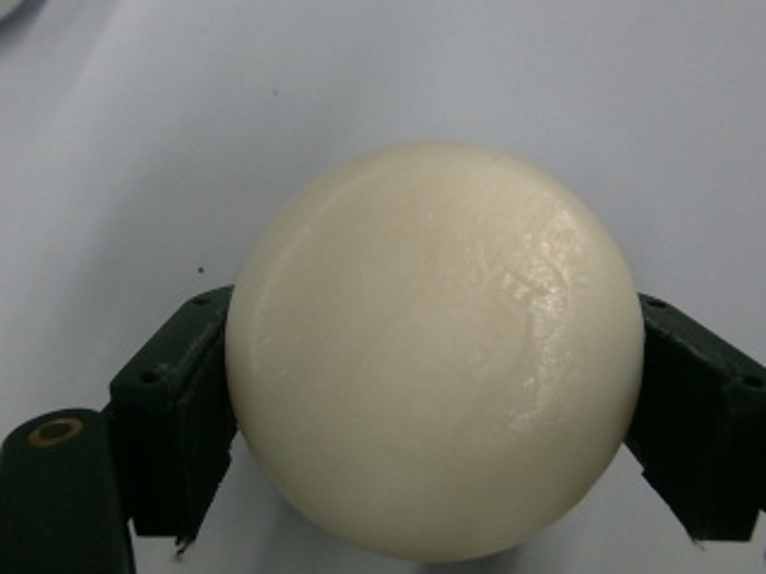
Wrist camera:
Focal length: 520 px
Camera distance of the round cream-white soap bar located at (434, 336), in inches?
2.8
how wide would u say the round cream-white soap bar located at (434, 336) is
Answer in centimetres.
6.1
